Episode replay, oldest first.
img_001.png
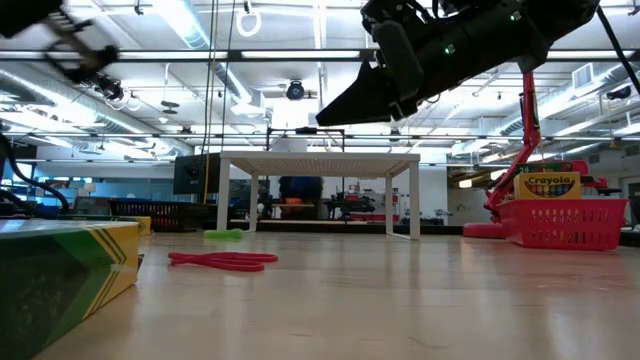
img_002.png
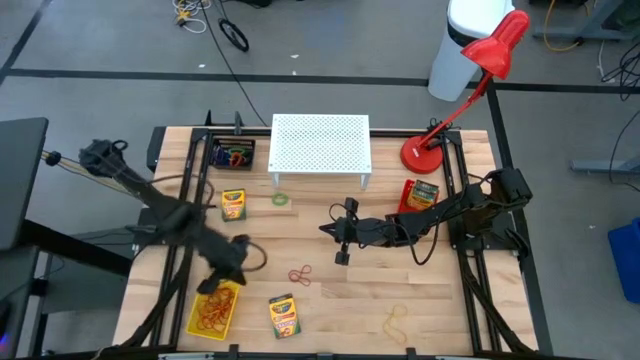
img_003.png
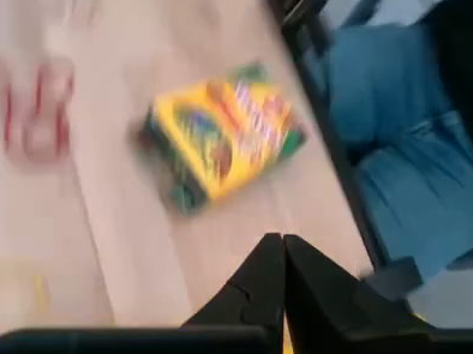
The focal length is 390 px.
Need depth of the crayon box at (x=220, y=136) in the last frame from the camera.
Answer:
The image puts the crayon box at (x=220, y=136) in the last frame at a depth of 256 mm.
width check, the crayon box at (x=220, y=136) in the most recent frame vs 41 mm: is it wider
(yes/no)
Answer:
Yes
